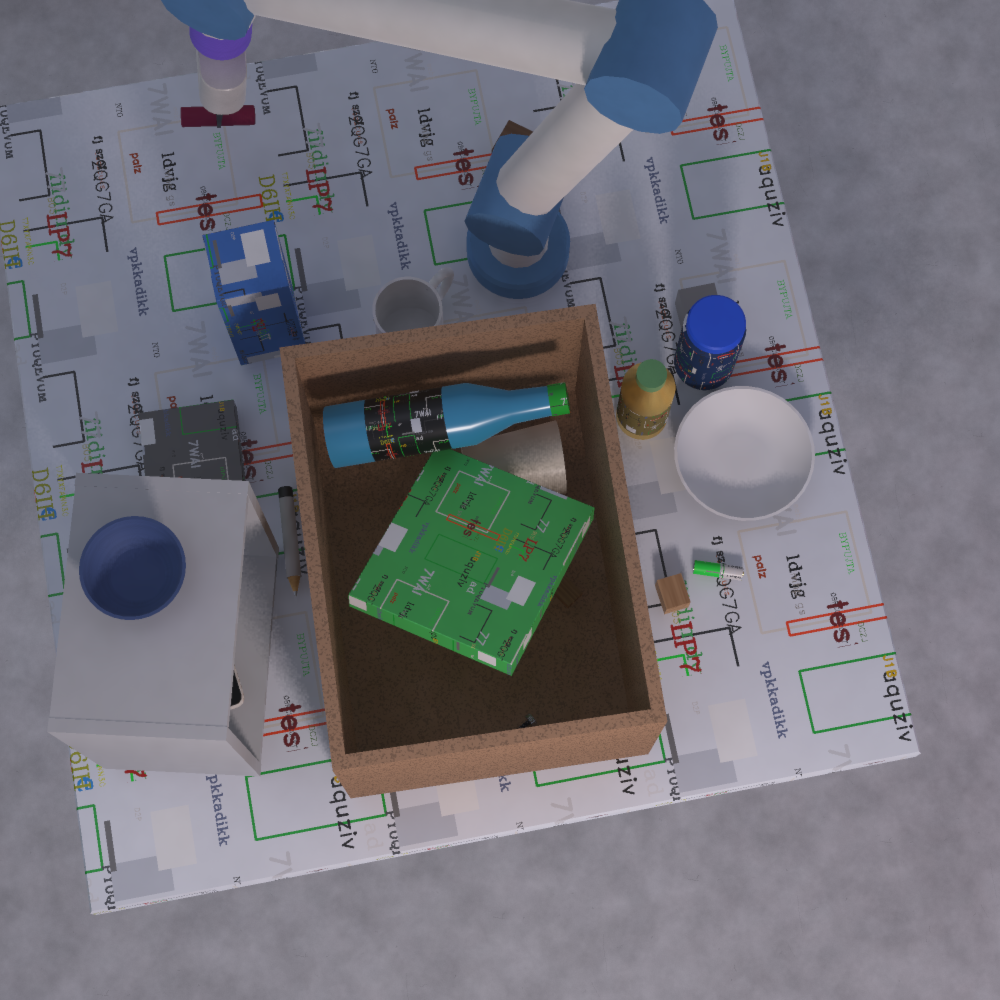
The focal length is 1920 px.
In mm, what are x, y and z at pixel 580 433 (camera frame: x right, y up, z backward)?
(84, 69, -2007)

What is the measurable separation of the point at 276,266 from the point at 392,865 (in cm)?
102.0

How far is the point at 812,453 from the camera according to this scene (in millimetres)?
1971

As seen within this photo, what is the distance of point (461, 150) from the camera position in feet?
6.870

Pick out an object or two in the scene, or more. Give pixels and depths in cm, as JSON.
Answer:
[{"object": "bottle", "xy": [432, 420], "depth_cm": 180.8}, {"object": "box", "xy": [472, 559], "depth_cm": 179.1}]

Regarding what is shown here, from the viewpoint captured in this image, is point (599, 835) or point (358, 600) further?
point (599, 835)

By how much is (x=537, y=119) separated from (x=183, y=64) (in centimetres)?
96.9

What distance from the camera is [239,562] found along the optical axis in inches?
67.44

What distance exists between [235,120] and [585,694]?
69.7cm

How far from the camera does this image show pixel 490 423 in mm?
1813

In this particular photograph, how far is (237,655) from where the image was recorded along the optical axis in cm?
193.5

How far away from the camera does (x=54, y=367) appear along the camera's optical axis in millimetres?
2027

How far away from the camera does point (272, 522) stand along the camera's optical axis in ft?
6.509

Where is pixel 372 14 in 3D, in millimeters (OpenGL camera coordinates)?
(-108, 412, -1632)

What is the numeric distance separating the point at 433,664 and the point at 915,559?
995mm

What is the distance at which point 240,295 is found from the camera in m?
1.848

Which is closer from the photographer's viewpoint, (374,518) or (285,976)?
(374,518)

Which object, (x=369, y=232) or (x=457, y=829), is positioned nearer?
(x=457, y=829)
